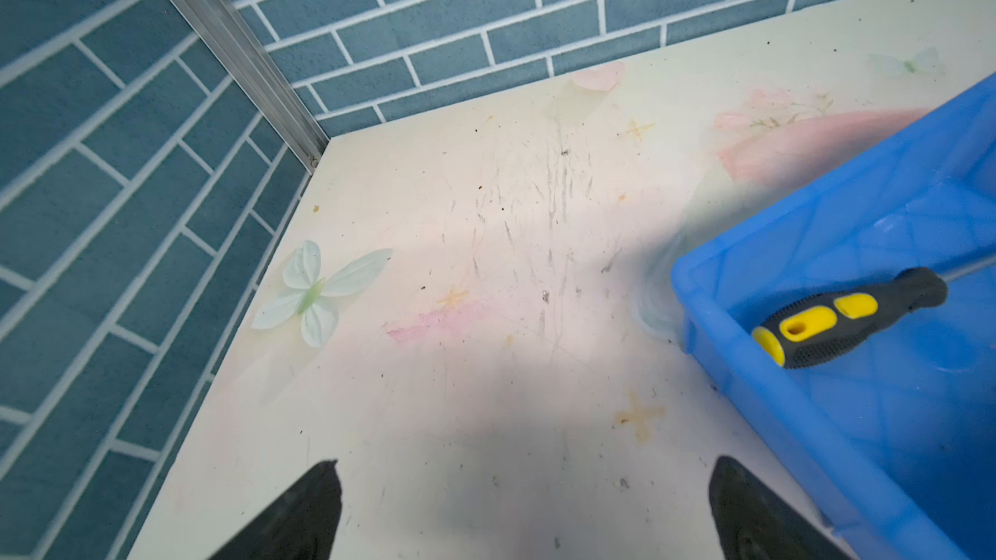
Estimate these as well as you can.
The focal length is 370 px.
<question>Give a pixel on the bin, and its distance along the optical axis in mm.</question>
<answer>x=782, y=414, 118 millimetres</answer>
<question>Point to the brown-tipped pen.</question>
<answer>no brown-tipped pen in view</answer>
